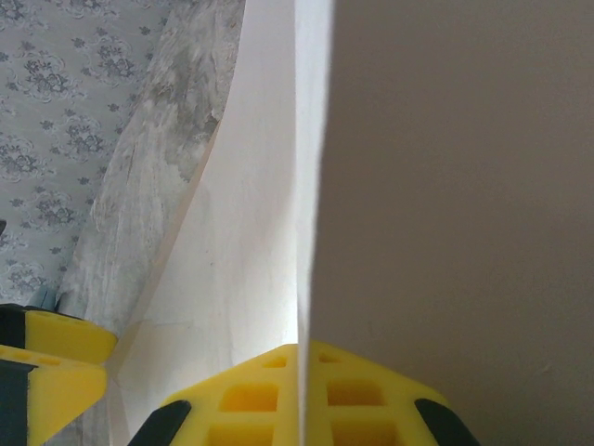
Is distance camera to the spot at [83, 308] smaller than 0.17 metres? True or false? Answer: False
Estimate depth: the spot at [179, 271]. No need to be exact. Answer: Roughly 0.22 metres
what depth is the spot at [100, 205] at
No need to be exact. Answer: Roughly 0.44 metres
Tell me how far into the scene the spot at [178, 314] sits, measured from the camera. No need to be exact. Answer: Roughly 0.20 metres
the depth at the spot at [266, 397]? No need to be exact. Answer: Roughly 0.07 metres
